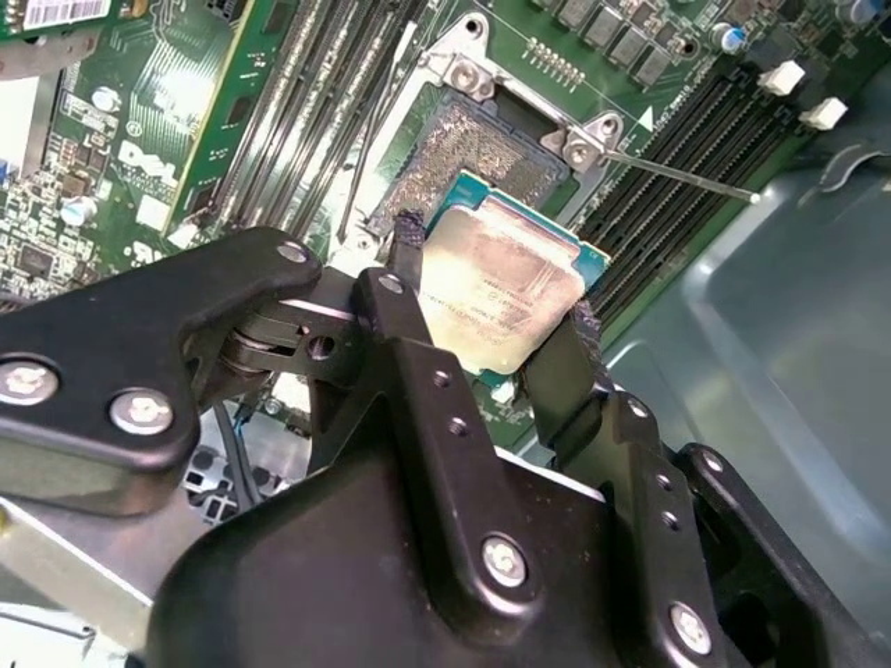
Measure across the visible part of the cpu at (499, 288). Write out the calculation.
Real size ≈ 4.3 cm
Edges: (419, 239), (557, 324)
Size in the image = √((557 - 419)² + (324 - 239)²) = 162 px
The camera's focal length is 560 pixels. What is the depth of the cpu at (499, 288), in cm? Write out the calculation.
Distance = focal length · real size / size in the image = 560 · 4.3 / 162 = 14.9 cm
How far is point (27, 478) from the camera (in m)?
0.055
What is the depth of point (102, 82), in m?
0.180
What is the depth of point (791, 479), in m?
0.146
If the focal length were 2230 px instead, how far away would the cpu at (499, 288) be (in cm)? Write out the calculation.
Distance = focal length · real size / size in the image = 2230 · 4.3 / 162 = 59.2 cm
